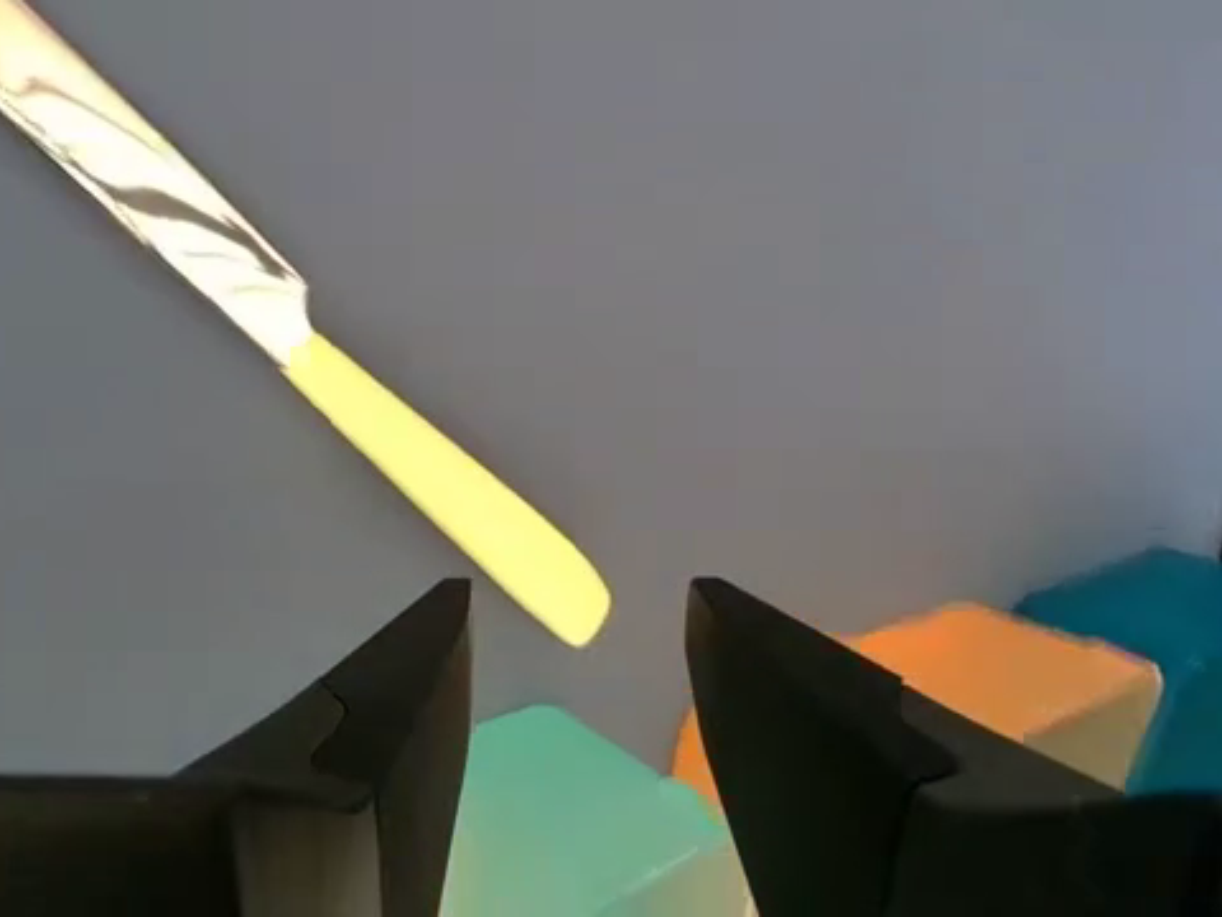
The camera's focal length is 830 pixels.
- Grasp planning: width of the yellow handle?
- It measures about 0.016 metres.
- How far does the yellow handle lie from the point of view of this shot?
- I'd estimate 0.186 metres.
